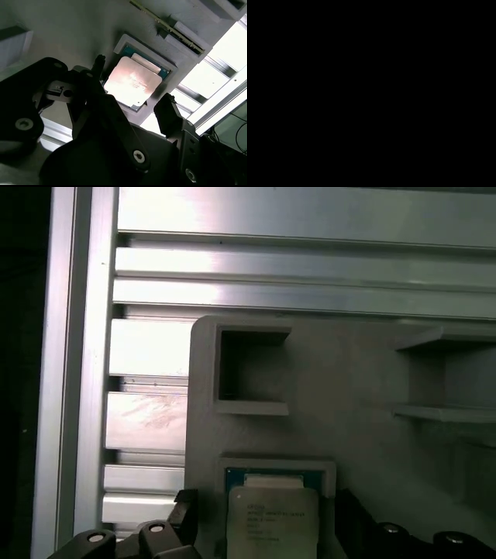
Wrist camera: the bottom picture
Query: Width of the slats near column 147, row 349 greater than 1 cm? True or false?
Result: True.
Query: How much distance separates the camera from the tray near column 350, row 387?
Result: About 16.0 cm.
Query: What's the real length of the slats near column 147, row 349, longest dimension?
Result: About 4.3 cm.
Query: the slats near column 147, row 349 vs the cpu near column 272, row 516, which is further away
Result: The slats.
